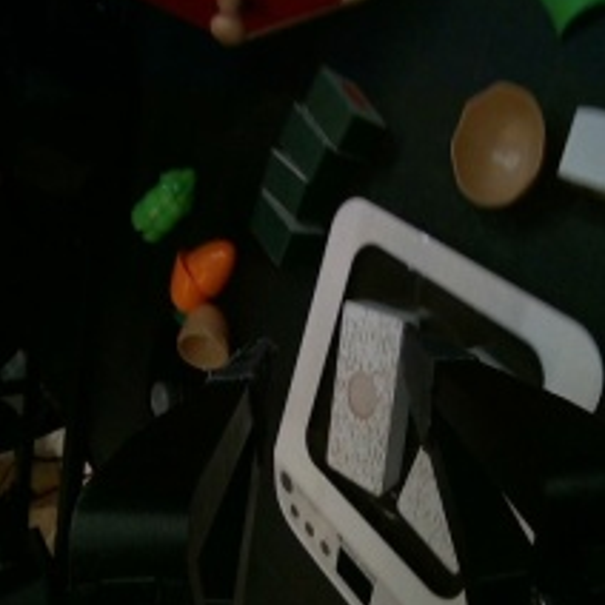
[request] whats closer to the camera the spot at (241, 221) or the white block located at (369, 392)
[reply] The white block located at (369, 392)
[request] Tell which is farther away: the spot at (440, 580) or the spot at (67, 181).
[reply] The spot at (67, 181)
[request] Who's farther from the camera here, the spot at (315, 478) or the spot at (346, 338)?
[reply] The spot at (315, 478)
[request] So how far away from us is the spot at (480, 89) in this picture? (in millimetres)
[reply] Around 242 mm
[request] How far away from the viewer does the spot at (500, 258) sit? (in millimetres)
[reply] Around 237 mm
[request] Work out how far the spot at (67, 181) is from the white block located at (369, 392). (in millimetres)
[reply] Around 408 mm
